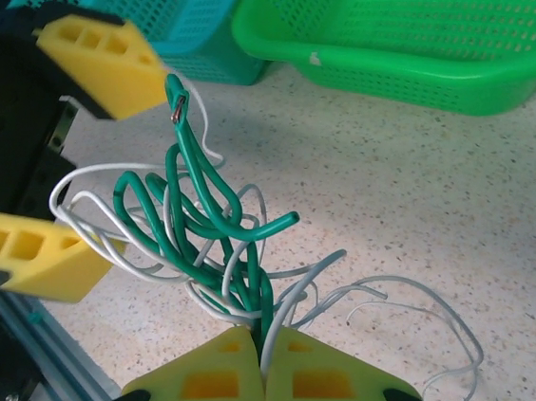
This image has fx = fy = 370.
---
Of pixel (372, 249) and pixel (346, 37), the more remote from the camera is pixel (346, 37).
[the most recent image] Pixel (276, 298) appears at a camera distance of 12 inches.
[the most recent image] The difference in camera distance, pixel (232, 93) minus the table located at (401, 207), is 5 inches.
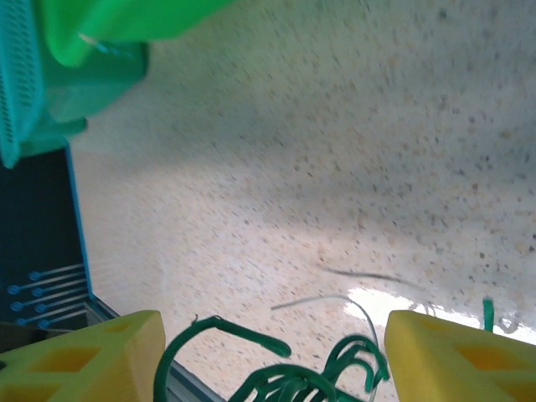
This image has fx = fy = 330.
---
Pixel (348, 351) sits 8 inches from the camera.
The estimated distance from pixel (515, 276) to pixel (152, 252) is 15 inches.
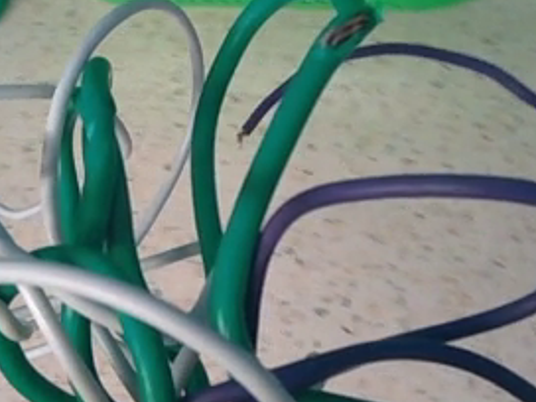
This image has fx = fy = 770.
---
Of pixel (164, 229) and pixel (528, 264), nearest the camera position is pixel (528, 264).
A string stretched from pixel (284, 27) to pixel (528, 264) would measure 5 inches.
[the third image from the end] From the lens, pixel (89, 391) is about 15 inches away.
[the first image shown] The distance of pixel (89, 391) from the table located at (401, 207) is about 14 inches.
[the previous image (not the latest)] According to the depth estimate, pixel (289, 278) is 9 inches from the camera.
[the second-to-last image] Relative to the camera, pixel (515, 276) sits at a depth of 5 inches.
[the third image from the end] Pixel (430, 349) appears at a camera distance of 10 inches.
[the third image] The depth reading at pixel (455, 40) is 12 inches.
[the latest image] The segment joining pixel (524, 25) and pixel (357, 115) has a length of 3 inches.
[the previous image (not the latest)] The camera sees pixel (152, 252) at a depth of 16 inches.
